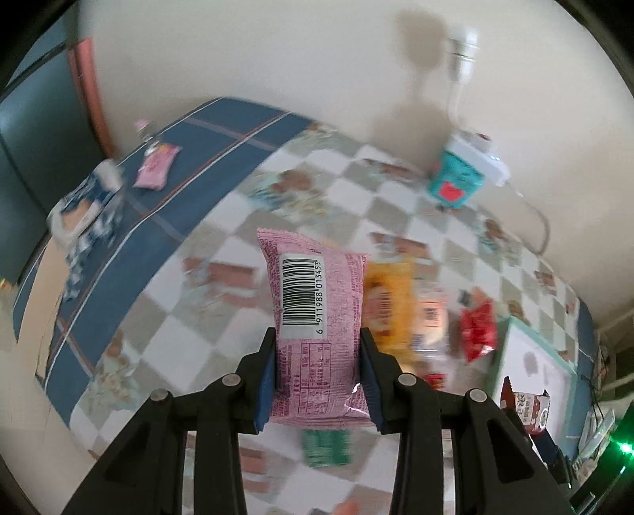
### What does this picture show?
A black gripper holds up a packet with a barcode above a table with a checked cloth, where other packets and items are scattered.

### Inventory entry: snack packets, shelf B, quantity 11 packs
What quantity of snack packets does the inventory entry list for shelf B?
The entry lists 11 packs.

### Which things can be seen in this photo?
There are several snack packets, a black gripper, a patterned tablecloth, a shallow tray, a crumpled cloth and a white plug with a cable.

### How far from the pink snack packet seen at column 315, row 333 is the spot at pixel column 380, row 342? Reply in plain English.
A straight line from the spot at pixel column 380, row 342 to the pink snack packet seen at column 315, row 333 would be 0.138 m long.

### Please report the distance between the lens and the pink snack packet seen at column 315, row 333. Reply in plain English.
The pink snack packet seen at column 315, row 333 sits 0.101 m from the camera.

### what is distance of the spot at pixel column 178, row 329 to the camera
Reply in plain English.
The estimated depth of the spot at pixel column 178, row 329 from the camera is 0.231 m.

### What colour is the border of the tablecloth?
Dark blue

